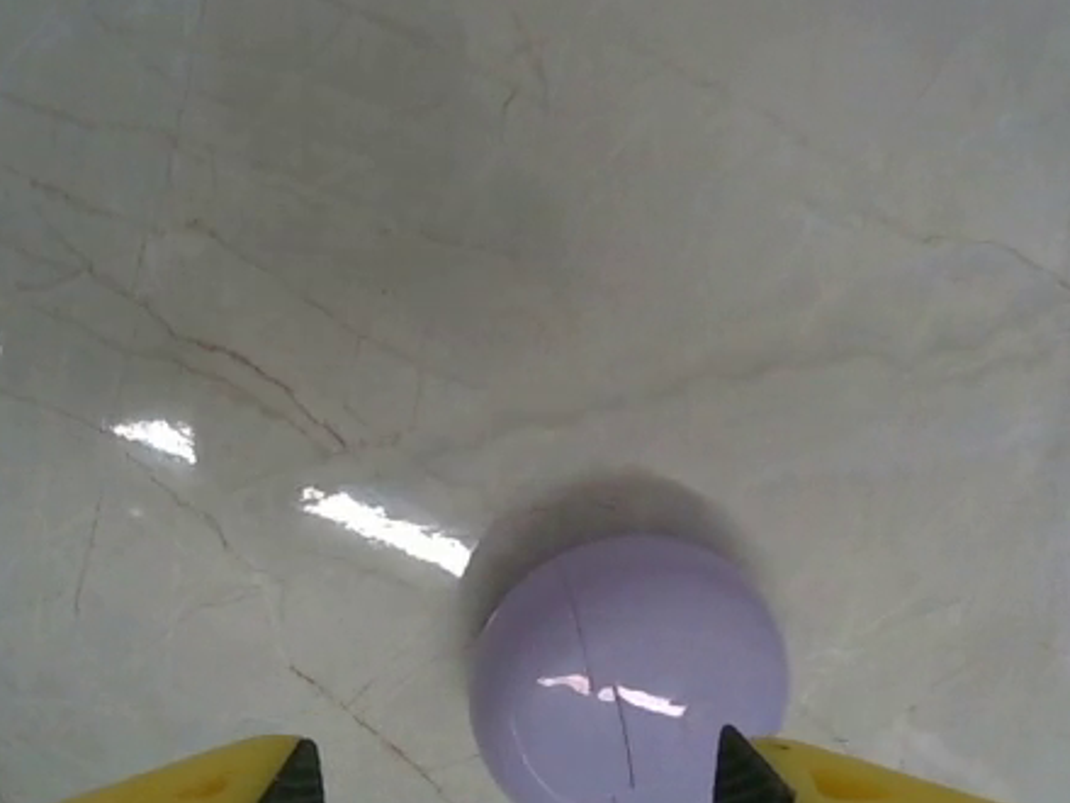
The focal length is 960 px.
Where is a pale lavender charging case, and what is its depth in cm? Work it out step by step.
Pixel: (633, 643)
Edge pixels: (512, 797), (737, 572)
Size in pixels = √((737 − 512)² + (797 − 572)²) = 318 px
Real size ≈ 4.9 cm
Distance from the camera = focal length × real size / size in pixels = 960 × 4.9 / 318 = 14.8 cm
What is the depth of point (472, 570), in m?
0.149
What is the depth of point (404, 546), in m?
0.146
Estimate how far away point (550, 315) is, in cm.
13.8
